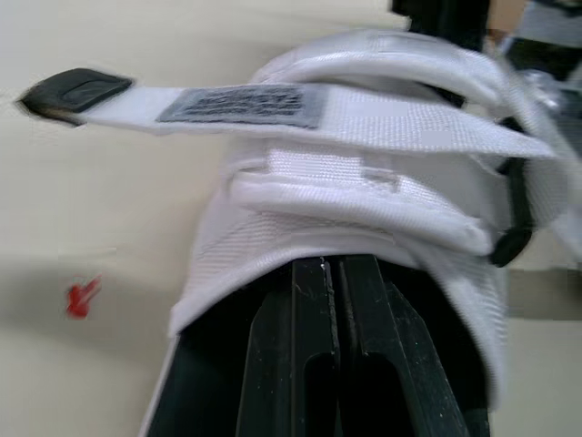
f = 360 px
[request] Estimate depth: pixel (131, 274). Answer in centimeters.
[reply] It's 13.2 centimeters away.
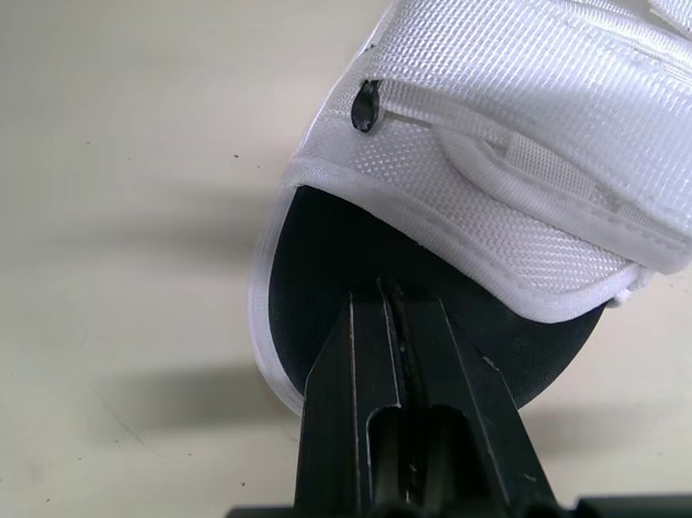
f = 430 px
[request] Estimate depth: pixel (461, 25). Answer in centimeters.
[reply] It's 8.4 centimeters away.
